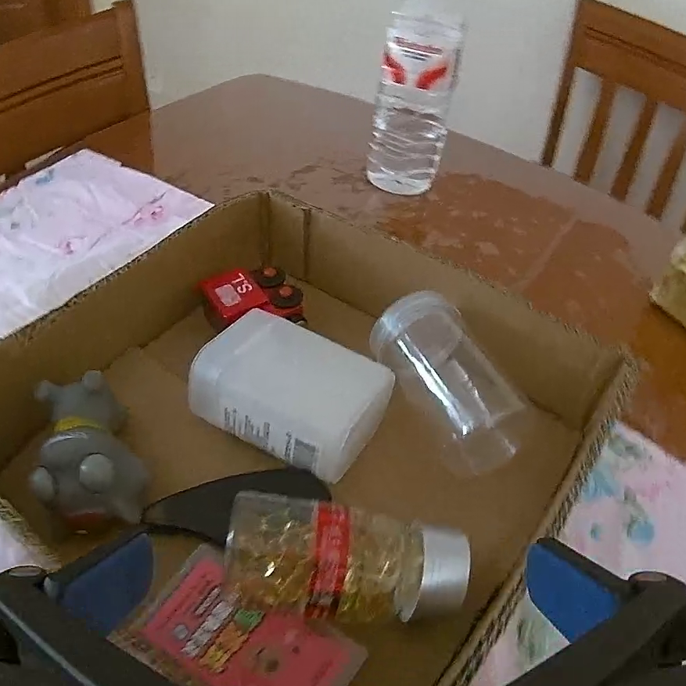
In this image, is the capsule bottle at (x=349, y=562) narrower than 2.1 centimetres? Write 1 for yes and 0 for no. 0
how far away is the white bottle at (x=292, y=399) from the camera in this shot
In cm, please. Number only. 26.4
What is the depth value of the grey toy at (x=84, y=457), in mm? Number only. 240
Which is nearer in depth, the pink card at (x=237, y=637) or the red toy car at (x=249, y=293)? pink card
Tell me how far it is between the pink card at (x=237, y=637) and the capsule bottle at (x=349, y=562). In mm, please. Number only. 62
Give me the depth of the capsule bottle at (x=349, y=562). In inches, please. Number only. 8.0
